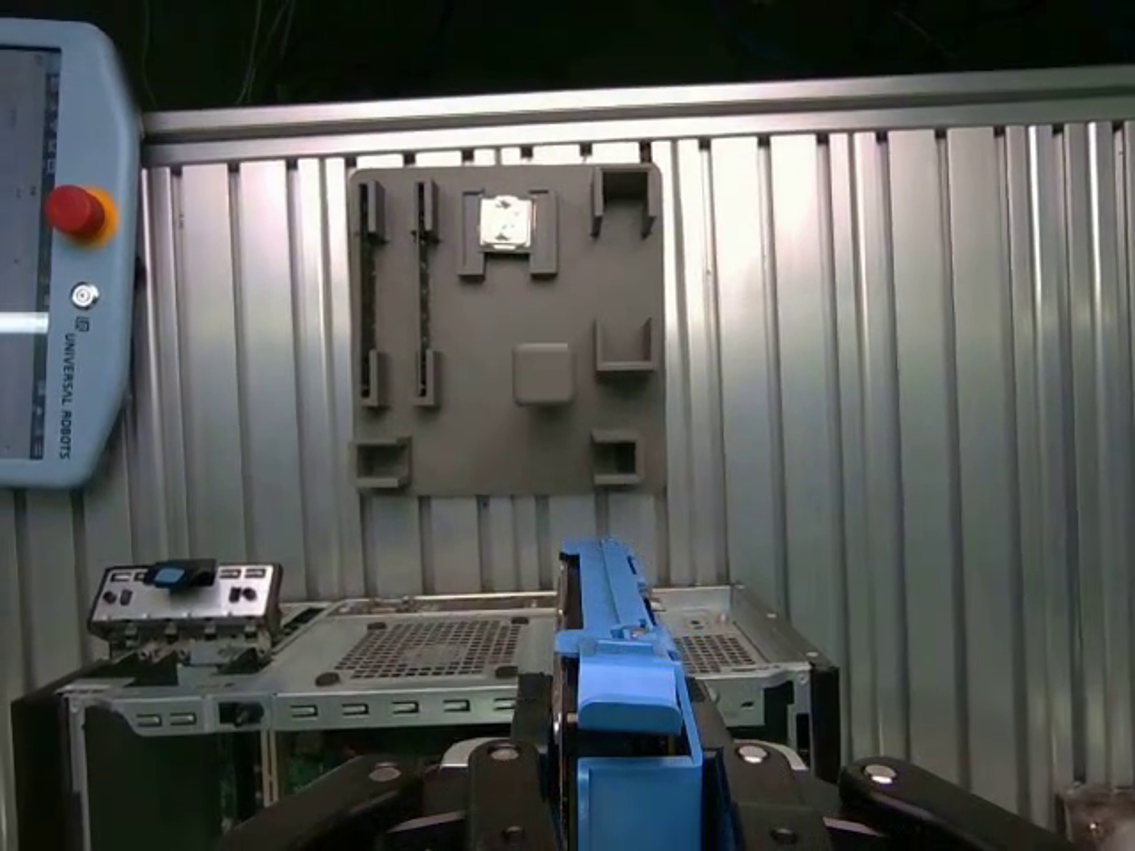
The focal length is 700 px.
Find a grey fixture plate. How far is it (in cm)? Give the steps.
Location: (504, 327)
Endpoints: (505, 165), (512, 493)
Span in the image = √((512 − 505)² + (493 − 165)²) = 328 px
True span ≈ 21.7 cm
Depth = focal length × true span ÷ span in the image = 700 × 21.7 ÷ 328 = 46.3 cm
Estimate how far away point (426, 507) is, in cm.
47.6
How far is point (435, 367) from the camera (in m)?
0.45
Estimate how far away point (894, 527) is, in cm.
47.4
